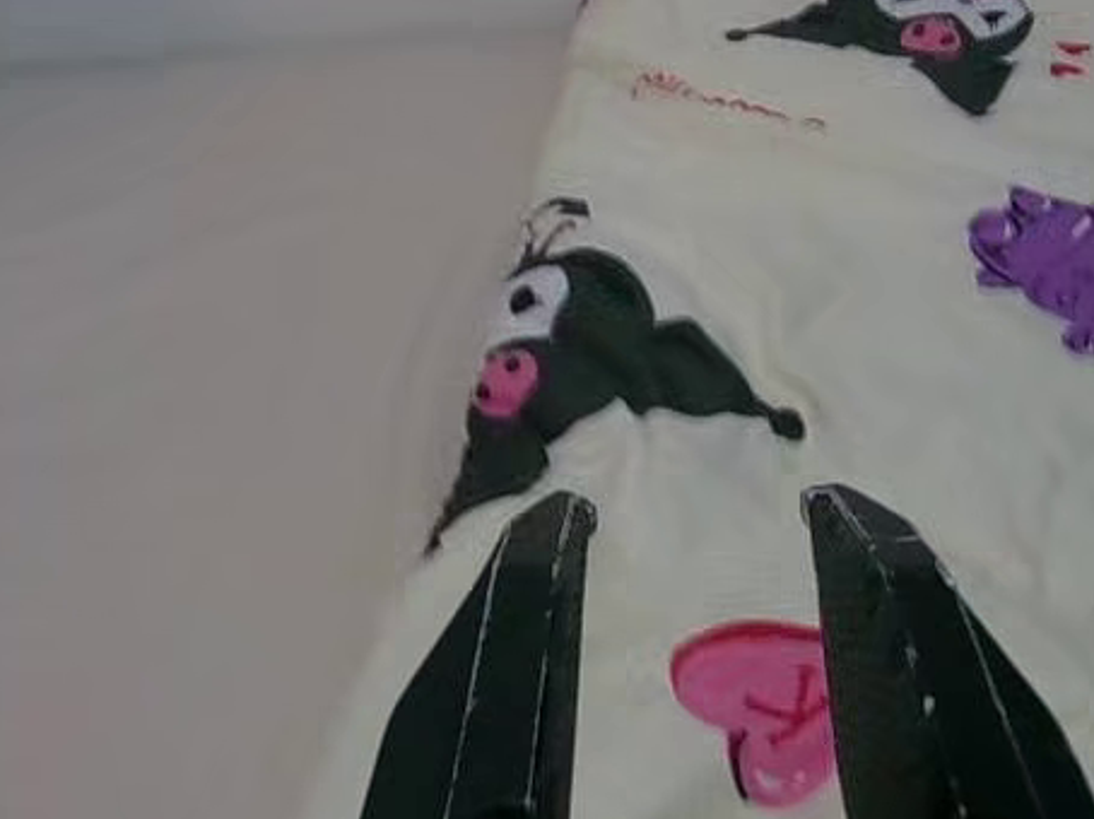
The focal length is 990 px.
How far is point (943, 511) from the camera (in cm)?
40.3
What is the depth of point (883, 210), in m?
0.56
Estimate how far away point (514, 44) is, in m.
0.89
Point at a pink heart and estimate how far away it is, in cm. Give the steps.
Location: (748, 678)
Opposite edges: (741, 621), (764, 805)
Size in the image = √((764 - 741)² + (805 - 621)²) = 185 px
Actual size ≈ 6.7 cm
Depth = focal length · actual size / size in the image = 990 · 6.7 / 185 = 35.9 cm
